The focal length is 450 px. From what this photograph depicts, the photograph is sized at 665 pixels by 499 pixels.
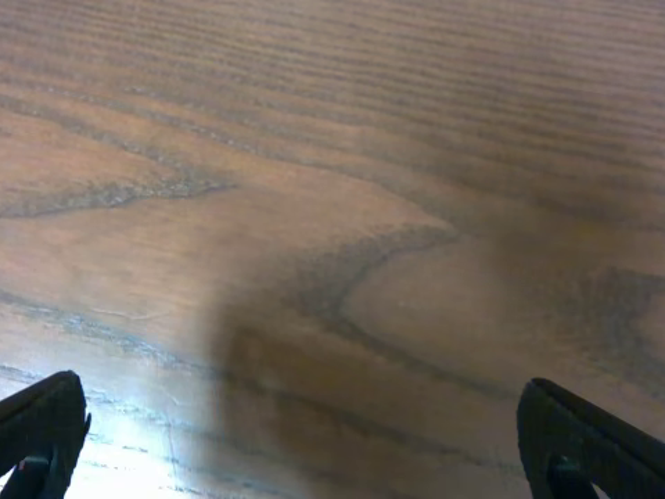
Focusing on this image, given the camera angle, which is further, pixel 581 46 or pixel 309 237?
pixel 581 46

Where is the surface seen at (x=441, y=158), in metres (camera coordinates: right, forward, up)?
(0.039, 0.168, 0.033)

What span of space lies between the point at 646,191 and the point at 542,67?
0.199 ft

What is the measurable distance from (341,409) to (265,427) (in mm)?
25

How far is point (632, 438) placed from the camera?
2.78 inches

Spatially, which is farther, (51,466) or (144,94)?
(144,94)

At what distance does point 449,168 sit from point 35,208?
150mm

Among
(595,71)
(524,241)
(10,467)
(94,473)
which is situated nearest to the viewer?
(10,467)

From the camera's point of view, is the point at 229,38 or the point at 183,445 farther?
the point at 229,38

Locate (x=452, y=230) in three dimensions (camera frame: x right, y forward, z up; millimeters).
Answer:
(42, 161, 7)

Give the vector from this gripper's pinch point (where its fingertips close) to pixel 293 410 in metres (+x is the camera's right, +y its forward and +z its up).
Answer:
(-0.005, 0.047, -0.017)

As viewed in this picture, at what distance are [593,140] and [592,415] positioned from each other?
130mm

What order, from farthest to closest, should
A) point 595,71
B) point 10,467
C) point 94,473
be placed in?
point 595,71 → point 94,473 → point 10,467

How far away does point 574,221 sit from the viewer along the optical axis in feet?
0.544

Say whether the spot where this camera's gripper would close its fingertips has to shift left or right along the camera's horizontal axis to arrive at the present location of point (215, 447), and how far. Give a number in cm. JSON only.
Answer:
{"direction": "left", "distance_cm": 2.9}

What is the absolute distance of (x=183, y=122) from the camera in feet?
0.538

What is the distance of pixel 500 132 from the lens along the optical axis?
173mm

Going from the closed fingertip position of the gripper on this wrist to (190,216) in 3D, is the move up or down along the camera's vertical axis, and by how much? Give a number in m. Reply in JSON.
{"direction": "up", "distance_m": 0.046}

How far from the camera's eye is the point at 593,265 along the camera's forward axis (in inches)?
6.38

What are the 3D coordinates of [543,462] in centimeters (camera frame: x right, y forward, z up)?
(4.1, 9.0, -4.1)

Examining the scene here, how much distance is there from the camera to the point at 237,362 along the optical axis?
5.67 inches

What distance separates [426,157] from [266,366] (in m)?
0.094

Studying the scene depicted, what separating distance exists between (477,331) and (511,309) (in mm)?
15

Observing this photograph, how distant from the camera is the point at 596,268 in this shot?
16.2 cm

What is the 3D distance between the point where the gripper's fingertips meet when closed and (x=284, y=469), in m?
0.054

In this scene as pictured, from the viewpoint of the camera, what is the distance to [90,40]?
170mm

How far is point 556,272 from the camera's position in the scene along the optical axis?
0.160 meters
